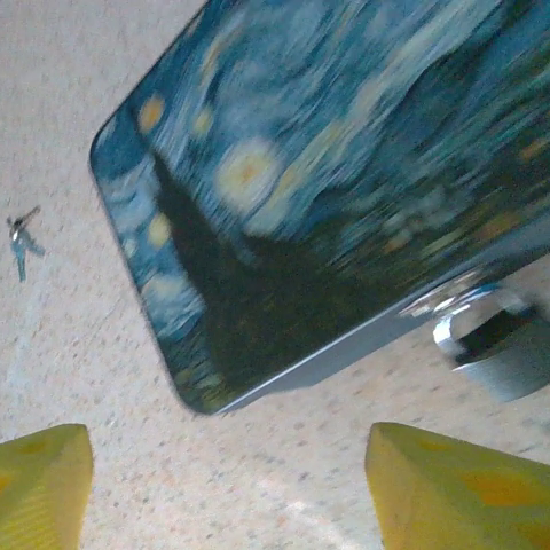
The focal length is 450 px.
The left/right gap between the gripper fingers and the small grey padlock measures 9 centimeters to the right.
